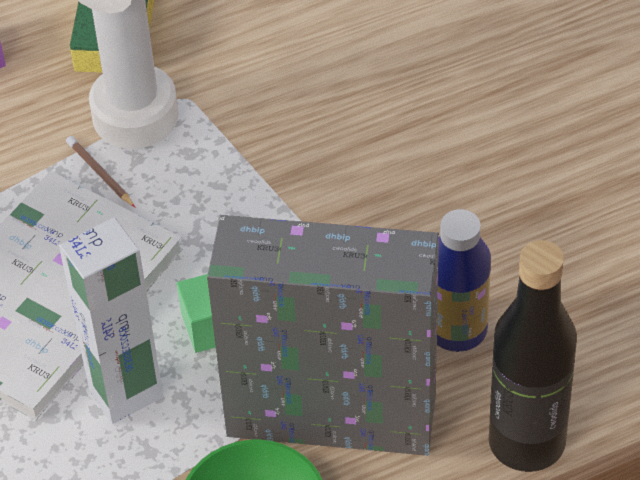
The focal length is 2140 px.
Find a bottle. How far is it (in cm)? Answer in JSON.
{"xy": [533, 366], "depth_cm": 152.9}
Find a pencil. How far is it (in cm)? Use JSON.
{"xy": [99, 170], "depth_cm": 182.8}
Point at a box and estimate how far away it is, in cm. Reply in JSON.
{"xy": [112, 319], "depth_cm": 158.0}
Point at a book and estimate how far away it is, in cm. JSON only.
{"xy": [42, 288], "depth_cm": 174.0}
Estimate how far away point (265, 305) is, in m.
1.520
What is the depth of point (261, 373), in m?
1.589
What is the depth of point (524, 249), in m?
1.480
